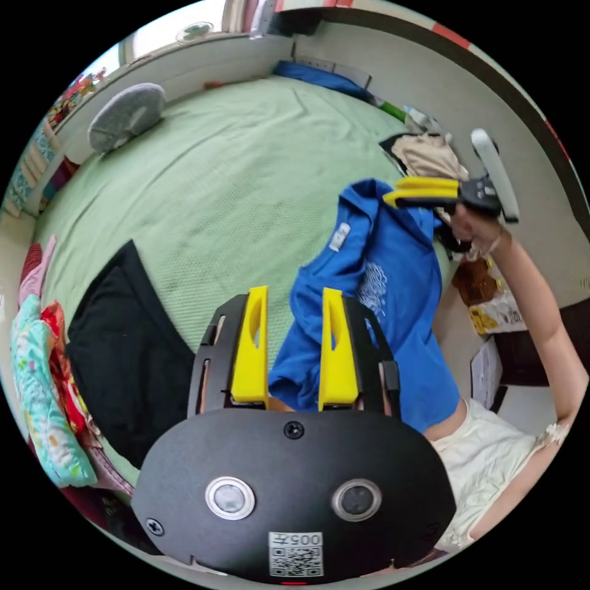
Say how far the spot at pixel x=151, y=232 is from the spot at pixel x=367, y=168. Report lengths in meters. No need to be exact. Leave out the unit.
Answer:
0.59
Say how far the spot at pixel x=364, y=393 is from the spot at pixel x=401, y=347. Report lengths in meters. No need to be exact. Leave out the unit.
Answer:
0.34
Say how far the spot at pixel x=393, y=178 is from the spot at pixel x=172, y=265. Report lengths in meters. No need to be exact. Leave out the unit.
Answer:
0.63
camera to the spot at pixel x=276, y=177 distance pls
Report lengths in meters. No need to be exact. Leave out the unit.
Answer:
0.36
